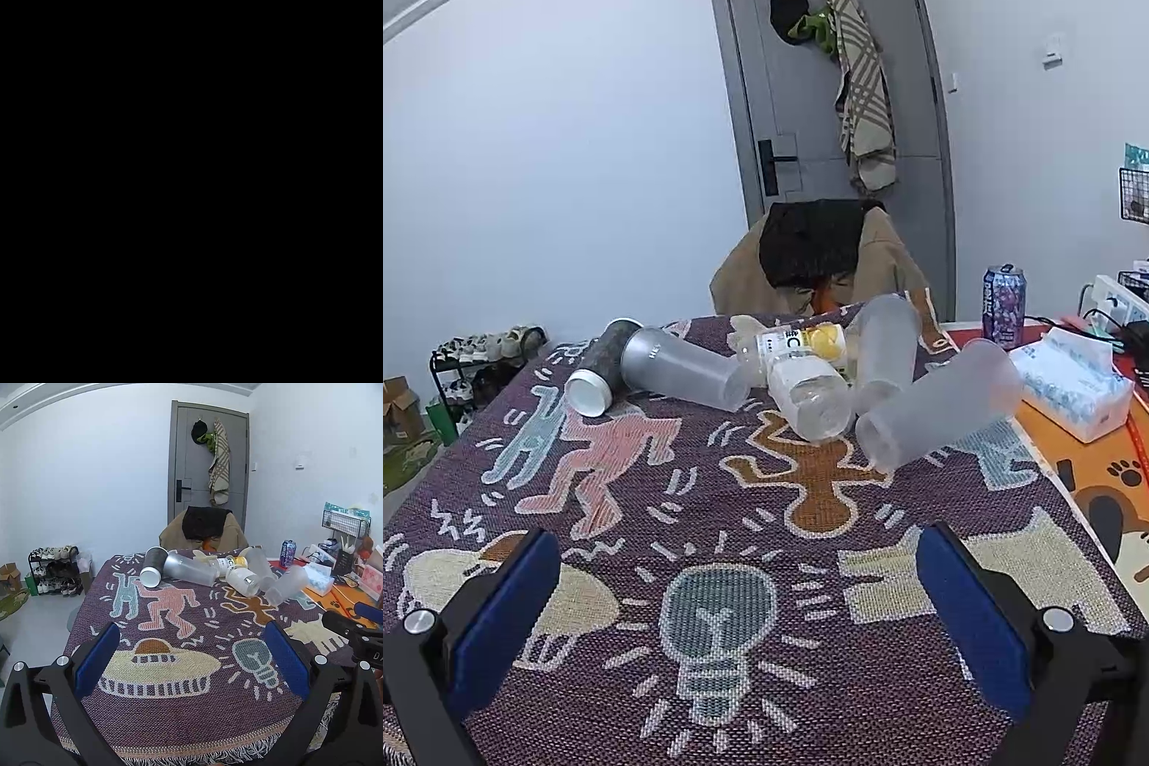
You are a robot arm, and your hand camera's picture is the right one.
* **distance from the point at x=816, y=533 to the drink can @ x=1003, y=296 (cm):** 43.6
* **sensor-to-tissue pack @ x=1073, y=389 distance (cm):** 38.5
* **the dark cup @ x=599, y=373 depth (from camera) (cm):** 53.1
